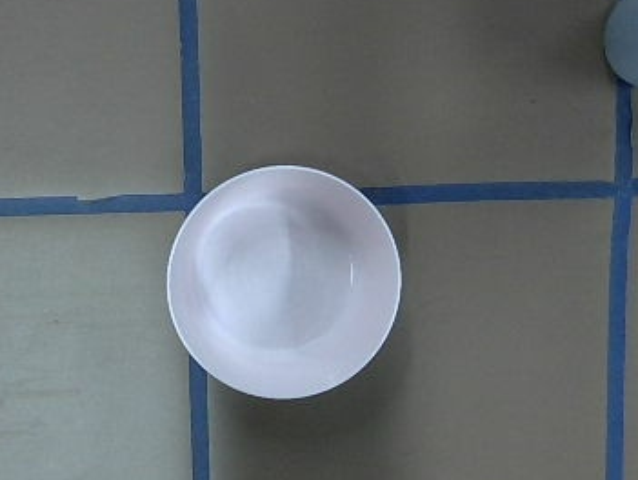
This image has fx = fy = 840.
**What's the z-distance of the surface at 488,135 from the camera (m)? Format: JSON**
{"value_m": 0.481}

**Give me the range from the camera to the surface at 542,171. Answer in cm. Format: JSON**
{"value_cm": 48.7}

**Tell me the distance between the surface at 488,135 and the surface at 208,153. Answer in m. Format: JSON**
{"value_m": 0.156}

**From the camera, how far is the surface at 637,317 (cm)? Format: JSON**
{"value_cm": 50.2}

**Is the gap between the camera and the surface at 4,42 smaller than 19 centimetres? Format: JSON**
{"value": false}

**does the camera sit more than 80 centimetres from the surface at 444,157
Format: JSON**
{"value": false}

